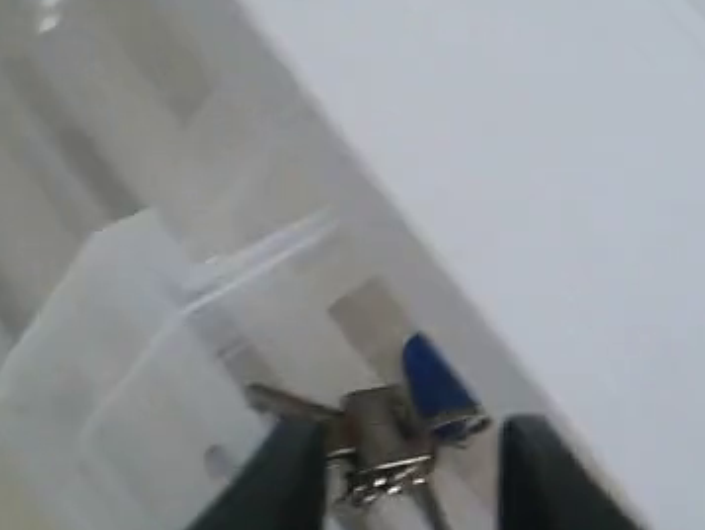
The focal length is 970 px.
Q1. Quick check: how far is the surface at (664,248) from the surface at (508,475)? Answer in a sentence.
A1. The distance of the surface at (664,248) from the surface at (508,475) is about 194 mm.

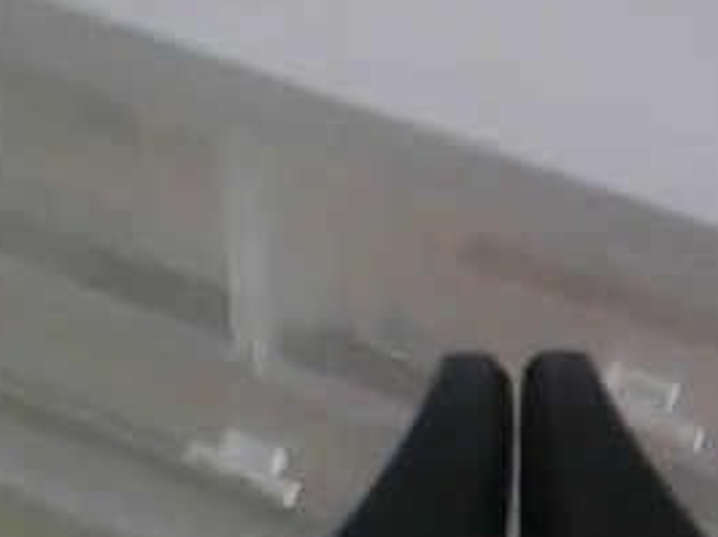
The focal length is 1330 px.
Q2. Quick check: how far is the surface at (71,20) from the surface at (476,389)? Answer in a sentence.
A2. The distance of the surface at (71,20) from the surface at (476,389) is about 172 mm.

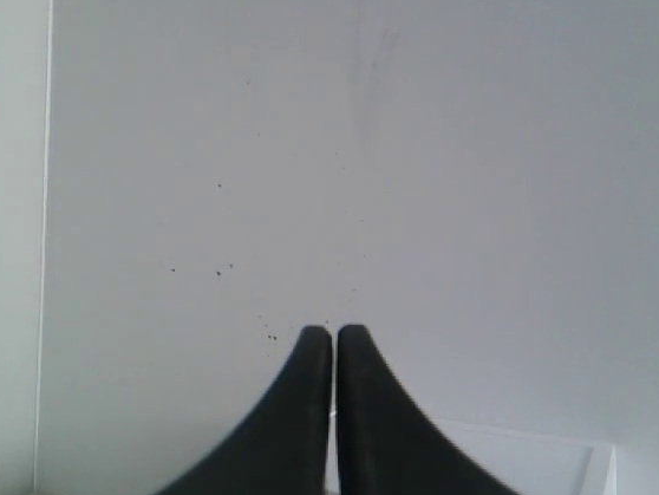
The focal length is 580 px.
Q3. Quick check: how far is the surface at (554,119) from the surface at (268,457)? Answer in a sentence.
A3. The distance of the surface at (554,119) from the surface at (268,457) is about 648 mm.

